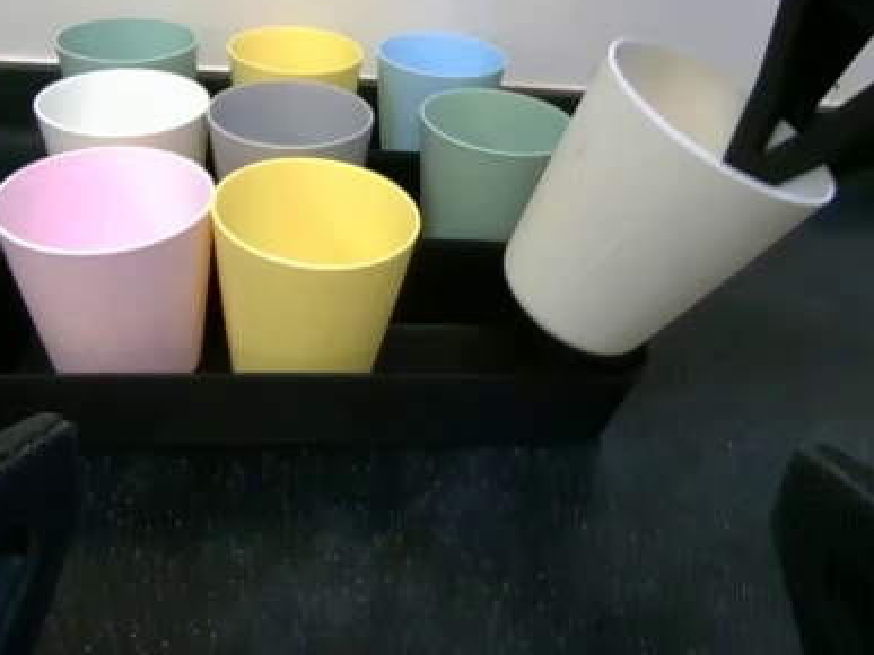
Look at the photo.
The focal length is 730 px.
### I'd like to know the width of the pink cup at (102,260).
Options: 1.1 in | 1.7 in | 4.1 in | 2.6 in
2.6 in

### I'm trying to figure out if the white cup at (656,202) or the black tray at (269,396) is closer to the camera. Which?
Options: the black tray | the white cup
the white cup

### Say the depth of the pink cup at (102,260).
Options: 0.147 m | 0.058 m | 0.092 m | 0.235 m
0.235 m

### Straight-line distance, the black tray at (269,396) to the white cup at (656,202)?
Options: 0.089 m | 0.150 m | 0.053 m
0.150 m

